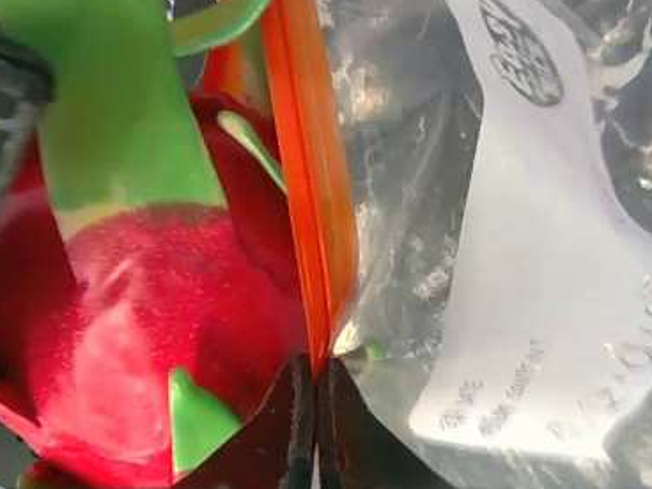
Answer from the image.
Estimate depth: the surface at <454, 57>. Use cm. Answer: 30.6 cm
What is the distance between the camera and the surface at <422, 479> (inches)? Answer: 3.2 in
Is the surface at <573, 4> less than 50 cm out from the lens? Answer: yes
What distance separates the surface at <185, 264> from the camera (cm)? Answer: 12.0 cm
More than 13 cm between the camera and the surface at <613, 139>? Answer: yes
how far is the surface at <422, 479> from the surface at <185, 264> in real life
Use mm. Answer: 59 mm
